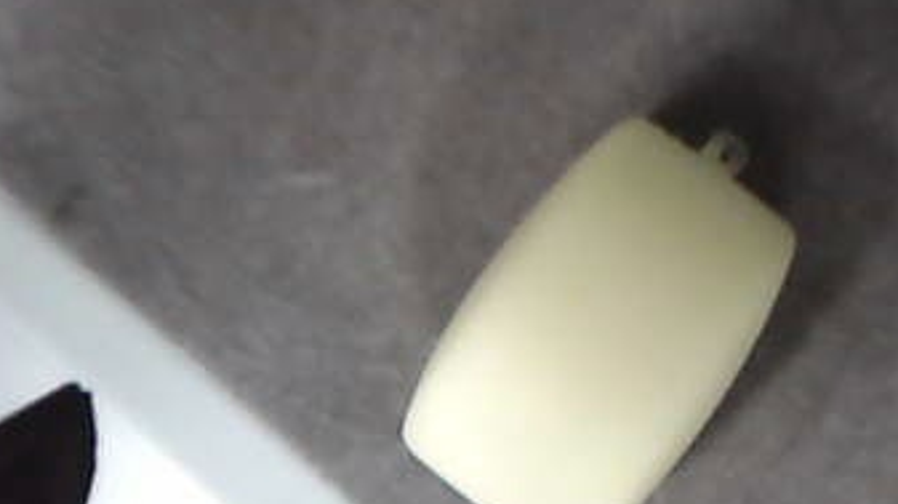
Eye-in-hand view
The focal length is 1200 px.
What's the sideways correction so the jaws line up with the smooth bun? 1.2 cm right
How far should the end effector advance along its axis to be level with the smooth bun? 3.6 cm
